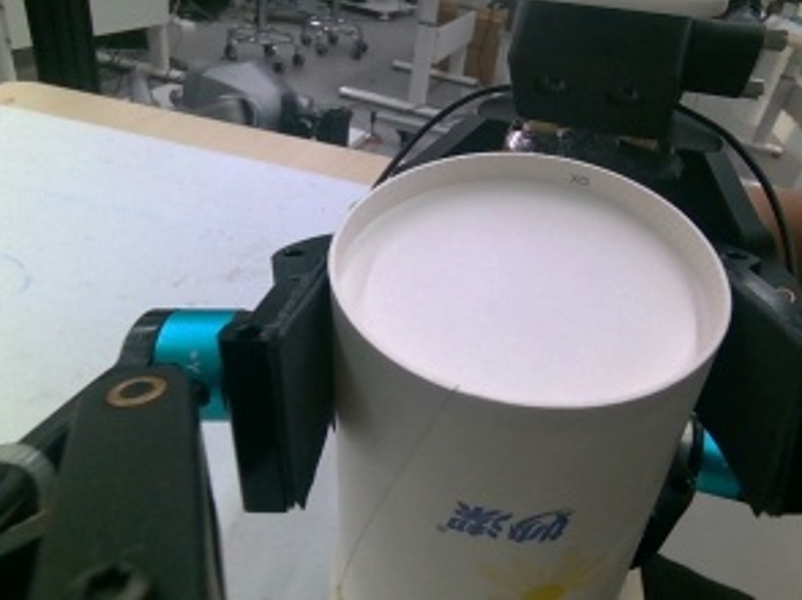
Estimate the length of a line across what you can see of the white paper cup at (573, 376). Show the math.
Actual size ≈ 4.7 cm
Opposite edges: (339, 376), (702, 376)
Size in the image = 702 - 339 = 363 px
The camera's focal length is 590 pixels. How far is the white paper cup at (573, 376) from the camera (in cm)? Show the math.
Distance = focal length · actual size / size in the image = 590 · 4.7 / 363 = 7.6 cm
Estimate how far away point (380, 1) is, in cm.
422.5
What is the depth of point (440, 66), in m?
3.296
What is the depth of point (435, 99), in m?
2.949
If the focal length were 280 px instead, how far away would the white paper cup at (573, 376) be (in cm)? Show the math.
Distance = focal length · actual size / size in the image = 280 · 4.7 / 363 = 3.6 cm
